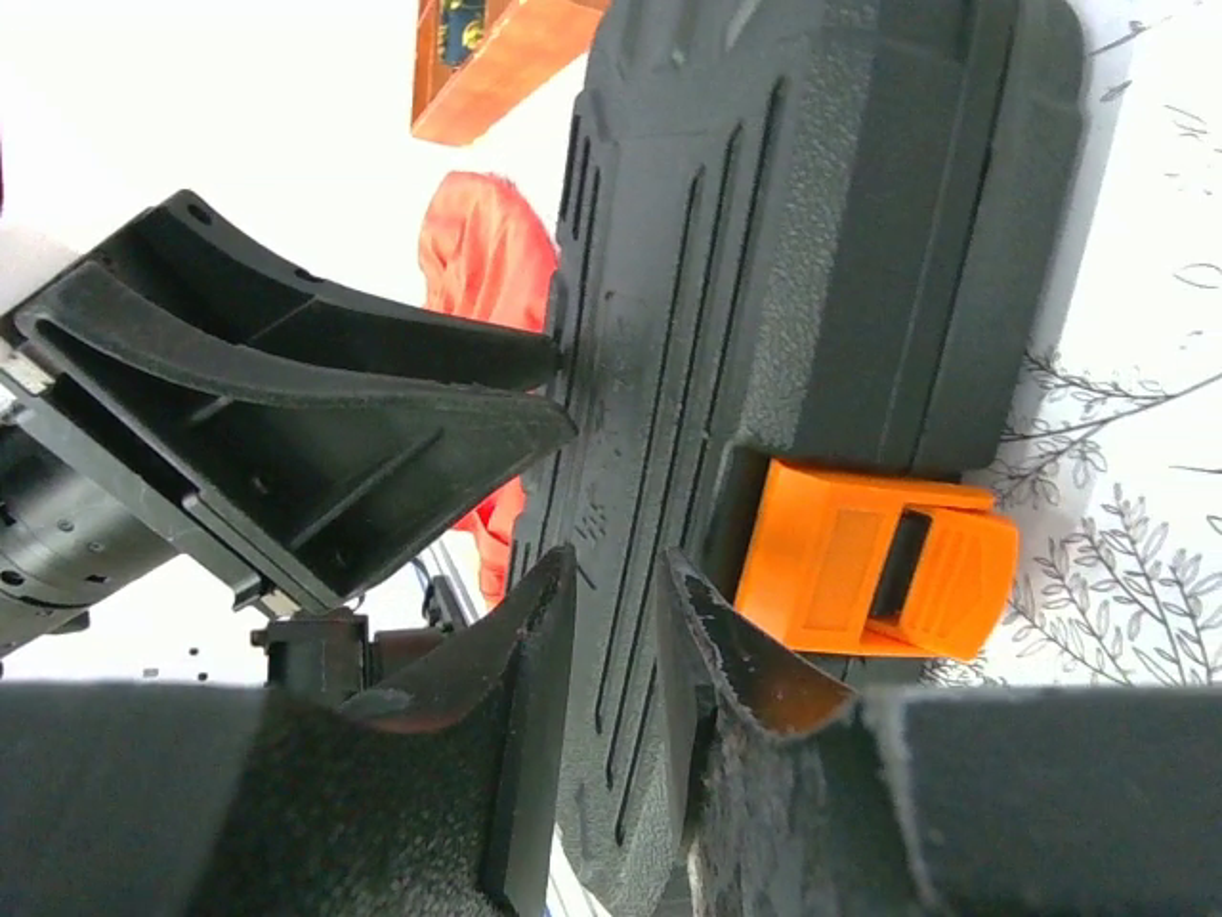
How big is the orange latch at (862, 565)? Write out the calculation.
True size ≈ 4.9 cm
Edge pixels: (748, 551), (1011, 585)
Apparent size = √((1011 − 748)² + (585 − 551)²) = 265 px
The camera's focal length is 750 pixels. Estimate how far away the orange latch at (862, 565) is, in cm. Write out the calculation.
Distance = focal length × true size ÷ apparent size = 750 × 4.9 ÷ 265 = 13.9 cm
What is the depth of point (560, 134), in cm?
43.3
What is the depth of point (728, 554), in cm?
15.4
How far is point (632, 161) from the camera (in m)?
0.188
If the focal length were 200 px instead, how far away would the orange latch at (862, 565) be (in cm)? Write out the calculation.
Distance = focal length × true size ÷ apparent size = 200 × 4.9 ÷ 265 = 3.7 cm
